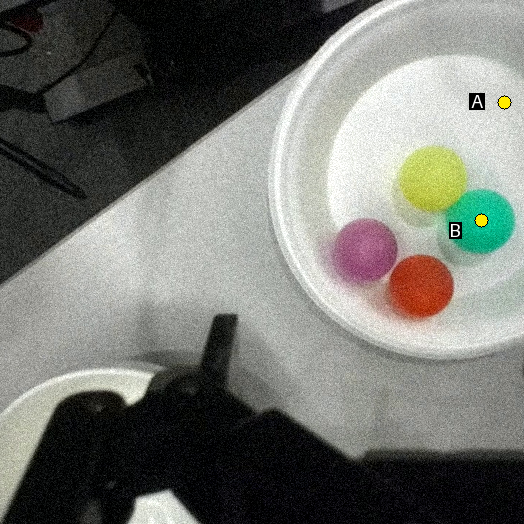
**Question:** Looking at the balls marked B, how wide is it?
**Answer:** 39 millimeters

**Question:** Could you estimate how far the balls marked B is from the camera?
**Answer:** 316 millimeters

